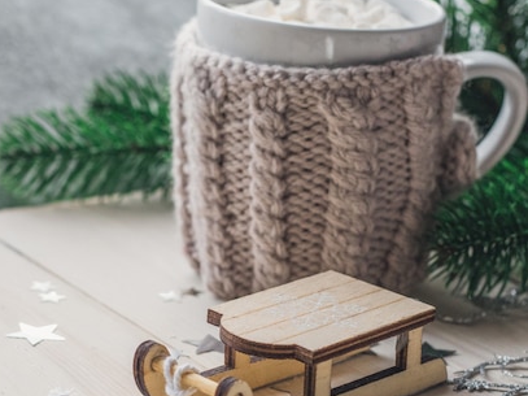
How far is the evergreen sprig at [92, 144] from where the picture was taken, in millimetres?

698 millimetres

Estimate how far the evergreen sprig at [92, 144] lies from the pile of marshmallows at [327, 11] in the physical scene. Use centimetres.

15.0 centimetres

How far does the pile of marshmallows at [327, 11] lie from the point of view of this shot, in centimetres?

58.0 centimetres

